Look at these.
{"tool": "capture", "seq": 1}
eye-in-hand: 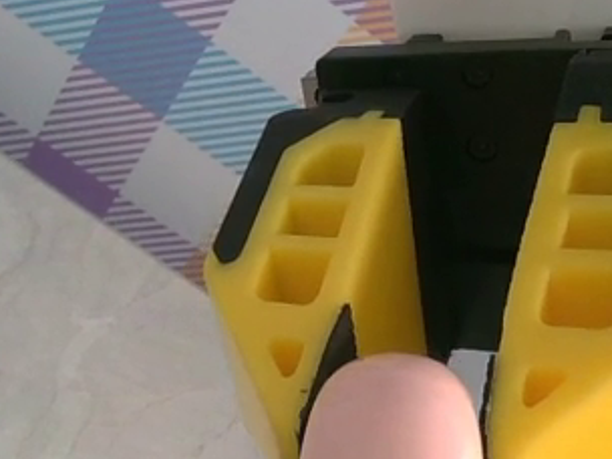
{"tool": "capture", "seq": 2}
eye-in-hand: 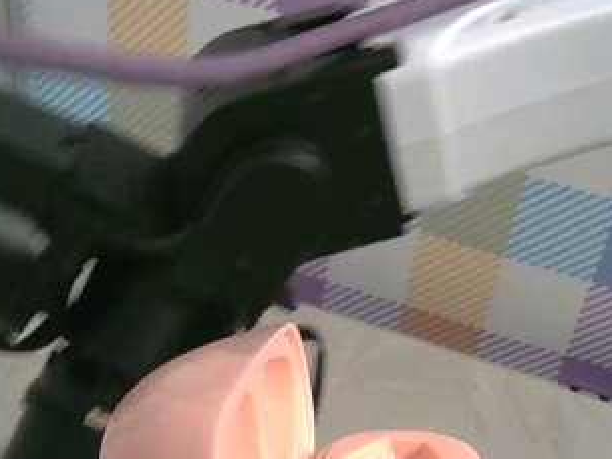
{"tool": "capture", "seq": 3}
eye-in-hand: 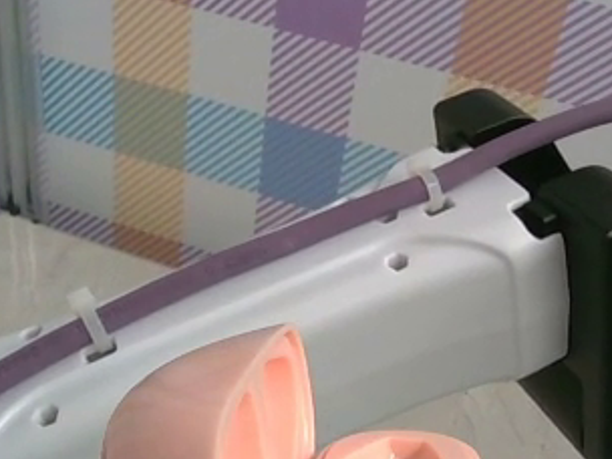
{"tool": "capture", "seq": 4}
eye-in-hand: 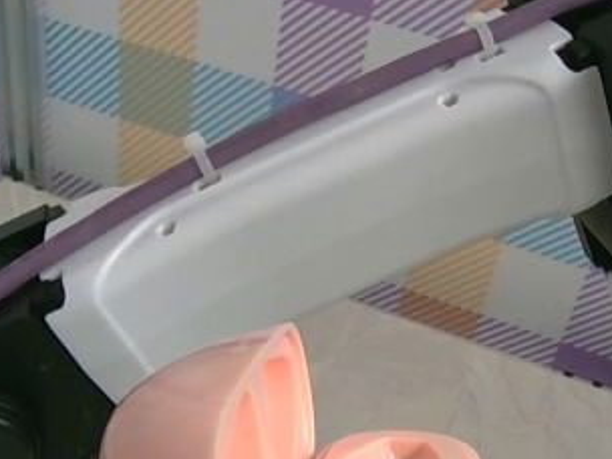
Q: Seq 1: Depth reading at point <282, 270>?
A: Roughly 12.5 centimetres.
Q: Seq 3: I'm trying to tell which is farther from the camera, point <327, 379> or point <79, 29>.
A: I'd go with point <79, 29>.
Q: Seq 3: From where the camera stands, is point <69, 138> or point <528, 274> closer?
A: Pretty sure it's point <528, 274>.
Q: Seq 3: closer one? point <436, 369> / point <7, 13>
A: Point <436, 369> is nearer the lens.
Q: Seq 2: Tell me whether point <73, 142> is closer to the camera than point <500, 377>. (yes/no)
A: Yes
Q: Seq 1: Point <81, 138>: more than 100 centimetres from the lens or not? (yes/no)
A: No
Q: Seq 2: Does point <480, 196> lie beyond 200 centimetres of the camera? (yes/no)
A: No
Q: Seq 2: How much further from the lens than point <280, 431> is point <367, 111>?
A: Approximately 14.1 centimetres.
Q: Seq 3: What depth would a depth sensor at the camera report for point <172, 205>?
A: Around 91.7 centimetres.
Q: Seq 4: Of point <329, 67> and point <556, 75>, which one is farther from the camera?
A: Probably point <329, 67>.
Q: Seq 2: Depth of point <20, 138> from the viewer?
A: The depth is 24.3 centimetres.
